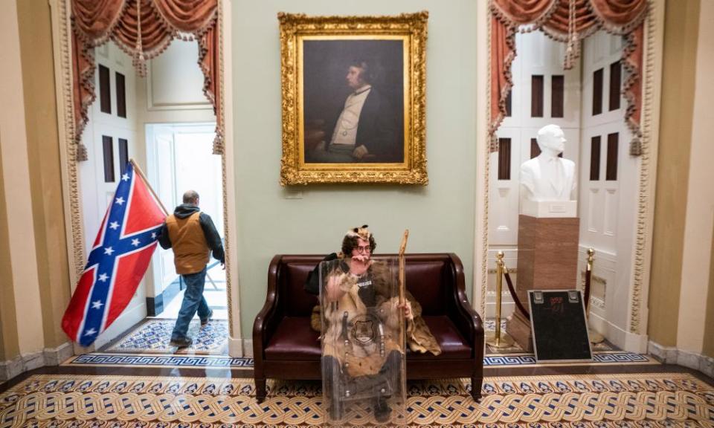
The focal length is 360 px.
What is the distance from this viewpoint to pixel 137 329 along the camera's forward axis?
4172 millimetres

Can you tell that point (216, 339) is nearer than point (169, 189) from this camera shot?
Yes

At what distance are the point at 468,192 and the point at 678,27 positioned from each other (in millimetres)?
2274

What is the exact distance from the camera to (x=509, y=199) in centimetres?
433

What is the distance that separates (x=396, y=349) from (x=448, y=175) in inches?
67.6

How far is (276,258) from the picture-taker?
10.8 ft

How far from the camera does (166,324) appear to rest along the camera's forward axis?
169 inches

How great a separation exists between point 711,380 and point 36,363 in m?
5.90

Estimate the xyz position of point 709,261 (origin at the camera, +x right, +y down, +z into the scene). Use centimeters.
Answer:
(310, 42, 318)

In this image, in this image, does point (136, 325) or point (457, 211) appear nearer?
point (457, 211)

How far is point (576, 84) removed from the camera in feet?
13.8

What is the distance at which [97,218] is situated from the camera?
372cm

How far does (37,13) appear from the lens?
10.5 feet

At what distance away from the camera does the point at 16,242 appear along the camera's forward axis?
315cm

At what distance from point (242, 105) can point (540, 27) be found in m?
2.83

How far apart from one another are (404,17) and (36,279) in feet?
13.3

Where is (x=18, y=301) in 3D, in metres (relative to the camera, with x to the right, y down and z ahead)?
(-2.98, 0.77, 3.19)

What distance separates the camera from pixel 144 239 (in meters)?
3.46

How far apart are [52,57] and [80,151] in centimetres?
86

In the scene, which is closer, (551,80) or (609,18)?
(609,18)

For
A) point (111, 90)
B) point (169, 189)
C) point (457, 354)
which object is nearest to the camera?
point (457, 354)

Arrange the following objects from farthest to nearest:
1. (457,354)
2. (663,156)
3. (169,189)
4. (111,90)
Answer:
(169,189), (111,90), (663,156), (457,354)

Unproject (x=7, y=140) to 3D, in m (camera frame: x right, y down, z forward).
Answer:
(-2.96, -0.62, 3.06)
